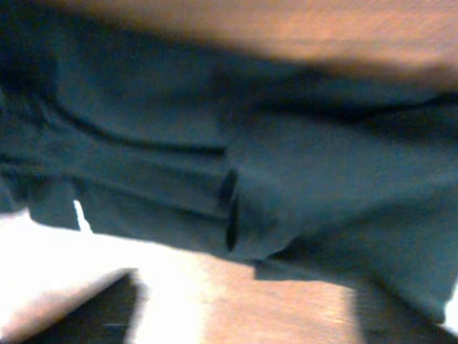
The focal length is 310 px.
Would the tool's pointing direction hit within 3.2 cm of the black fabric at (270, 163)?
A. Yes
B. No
A
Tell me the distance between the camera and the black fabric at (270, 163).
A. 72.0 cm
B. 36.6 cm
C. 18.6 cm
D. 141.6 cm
C
